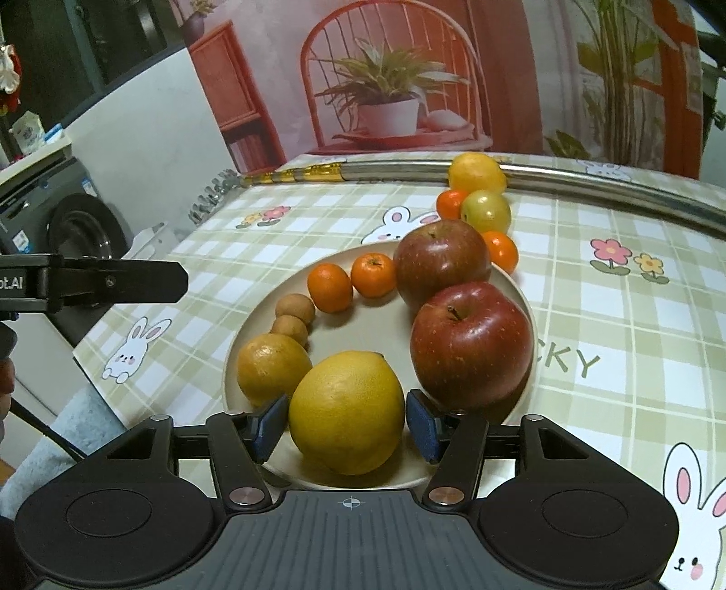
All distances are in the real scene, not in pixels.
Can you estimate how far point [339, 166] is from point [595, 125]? 53.5 cm
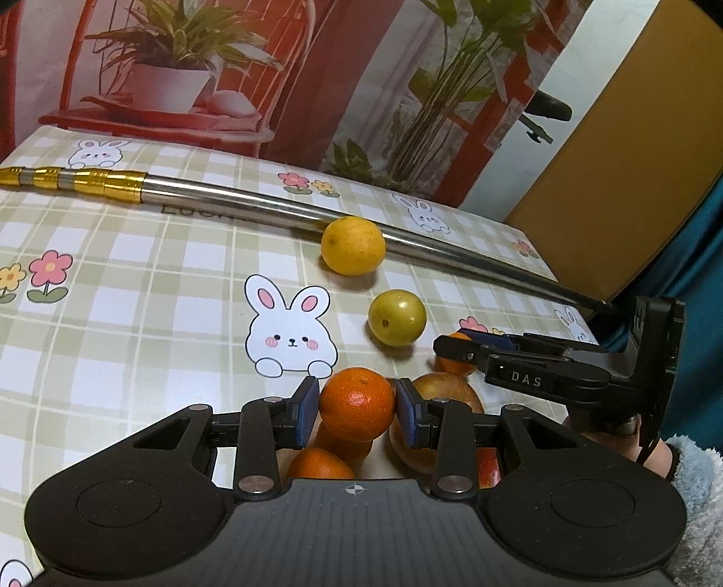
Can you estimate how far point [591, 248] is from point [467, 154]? 34.0 cm
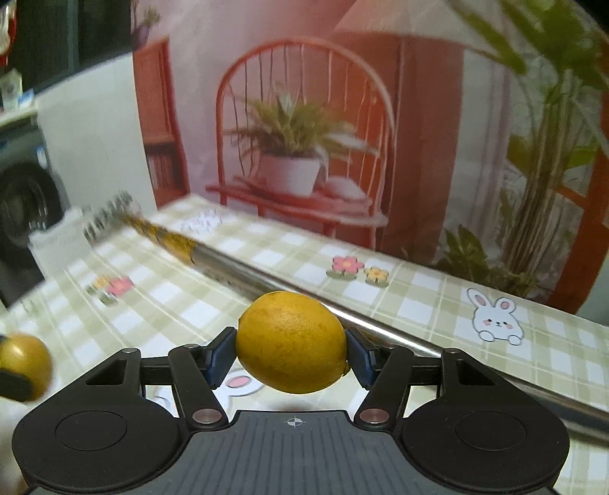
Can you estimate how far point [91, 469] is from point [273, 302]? 10.7 cm
